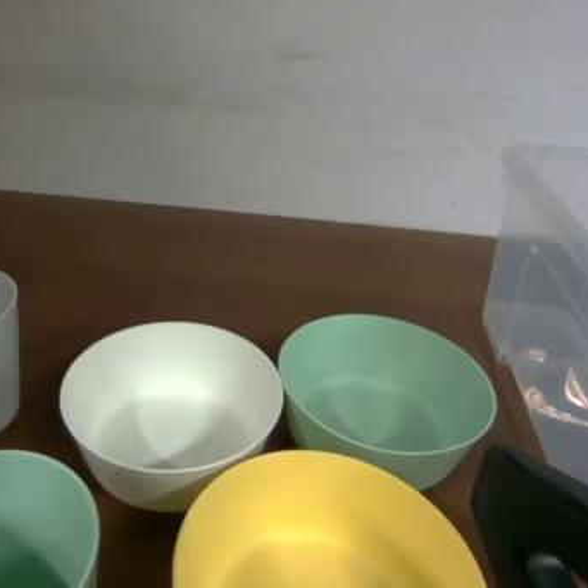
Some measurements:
Operator: The container at pixel (x=171, y=399) stays put; if you carried the yellow bowl at pixel (x=306, y=519) there, would you move it right or left across the image?
Robot: left
Operator: Which side of the frame should the teal bowl at pixel (x=390, y=395) be slid toward to align with the gripper?
Robot: left
Operator: To reach the yellow bowl at pixel (x=306, y=519), which vertical direction in the picture must the teal bowl at pixel (x=390, y=395) travel?
Robot: down
Operator: To get to the yellow bowl at pixel (x=306, y=519), does the container at pixel (x=171, y=399) need to travel up or down in the frame?
Robot: down
